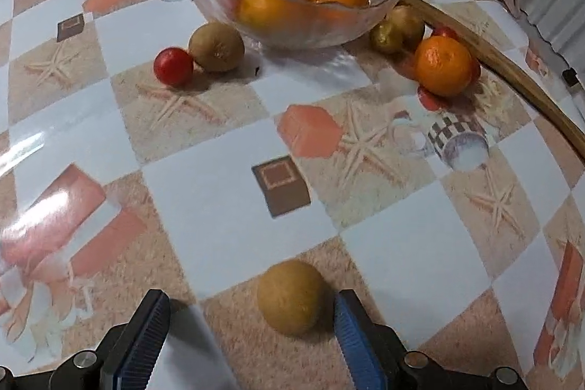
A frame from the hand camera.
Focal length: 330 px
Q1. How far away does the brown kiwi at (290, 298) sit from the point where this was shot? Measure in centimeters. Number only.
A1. 11.5

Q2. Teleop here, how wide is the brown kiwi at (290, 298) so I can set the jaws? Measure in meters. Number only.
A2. 0.027

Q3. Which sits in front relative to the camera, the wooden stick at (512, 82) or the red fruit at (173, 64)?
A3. red fruit

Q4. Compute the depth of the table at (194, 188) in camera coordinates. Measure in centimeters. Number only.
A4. 14.0

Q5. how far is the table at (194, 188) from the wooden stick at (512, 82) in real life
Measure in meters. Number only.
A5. 0.244

